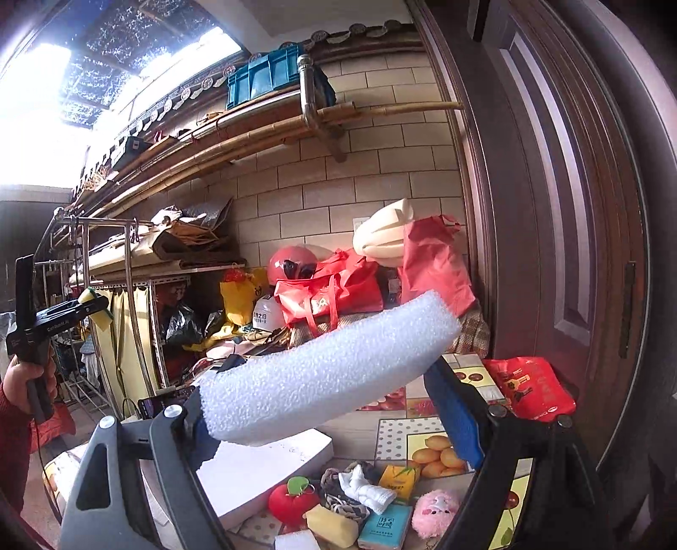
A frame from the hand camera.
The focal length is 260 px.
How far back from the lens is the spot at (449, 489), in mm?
272 millimeters
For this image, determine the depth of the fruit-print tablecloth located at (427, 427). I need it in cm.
44.0 centimeters
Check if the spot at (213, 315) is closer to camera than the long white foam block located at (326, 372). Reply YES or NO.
NO
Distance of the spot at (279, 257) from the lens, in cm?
115.0 centimeters
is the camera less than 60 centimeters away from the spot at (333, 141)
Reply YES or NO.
NO
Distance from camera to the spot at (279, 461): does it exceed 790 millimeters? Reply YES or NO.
NO
